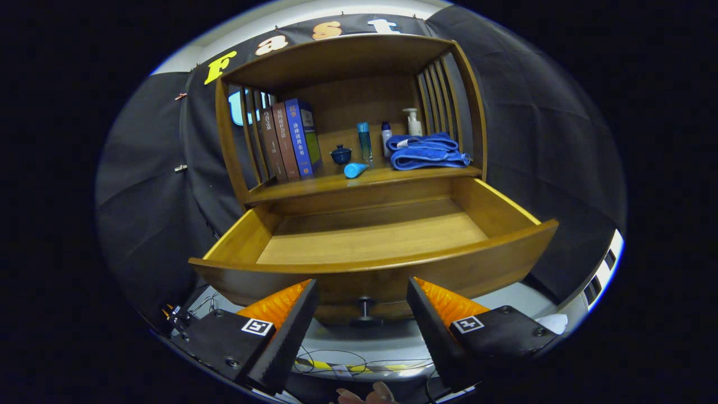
Prompt: Work out how far the cabinet at (348, 112) is from the camera's viewpoint.
Response: roughly 56.4cm

Prompt: What's nearer the camera in this picture, the small dark blue lidded pot at (341, 154) or the countertop at (314, 182)?
Response: the countertop

Prompt: closest to cam between the drawer at (370, 241) and the spot at pixel (351, 88)?
Response: the drawer at (370, 241)

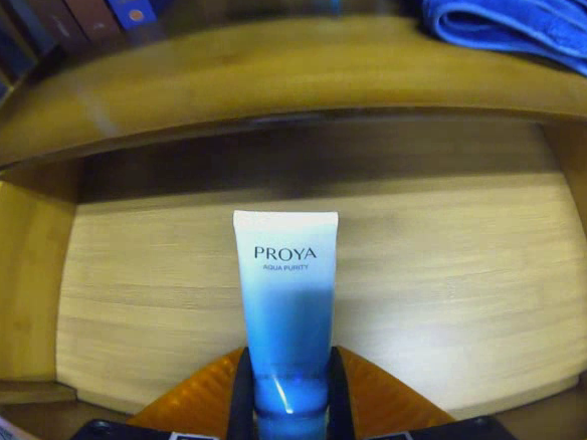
Prompt: Work out how far the spot at pixel (121, 377) is from the camera's viewpoint.
Response: roughly 21.4cm

Prompt: What's nearer the camera in this picture, the counter at (266, 64) or the open drawer at (467, 270)?
Response: the counter

Prompt: closest to cam between the spot at pixel (145, 234) and the tube at (284, 310)?
Response: the tube at (284, 310)

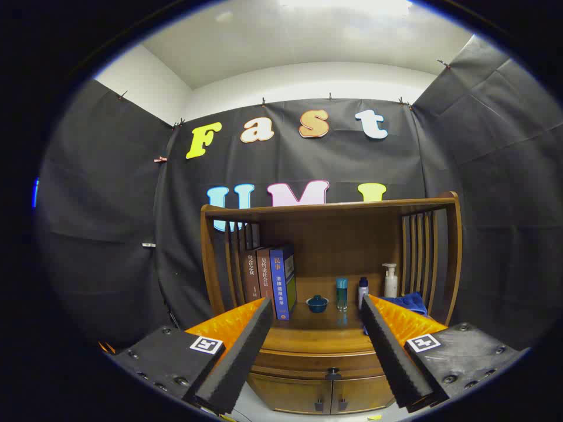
Prompt: Work out how far the pump bottle at (390, 281) is from the camera's viewpoint.
Response: roughly 49.9cm

Prompt: What's nearer the camera in this picture, the spot at pixel (385, 94) or the teal bottle at (342, 293)?
Response: the teal bottle at (342, 293)

Prompt: closest to cam between the spot at pixel (192, 261) and the blue lidded bowl at (318, 303)?
Response: the blue lidded bowl at (318, 303)

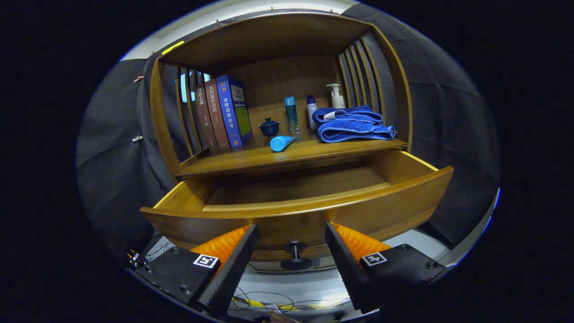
Prompt: Work out how far the drawer at (296, 198) is from the camera's viewpoint.
Response: roughly 32.2cm

Prompt: What's nearer the camera in this picture, the spot at pixel (187, 98) or the spot at pixel (331, 87)?
Response: the spot at pixel (187, 98)

Prompt: closest to cam between the spot at pixel (347, 190) and the spot at pixel (248, 175)?
Response: the spot at pixel (347, 190)

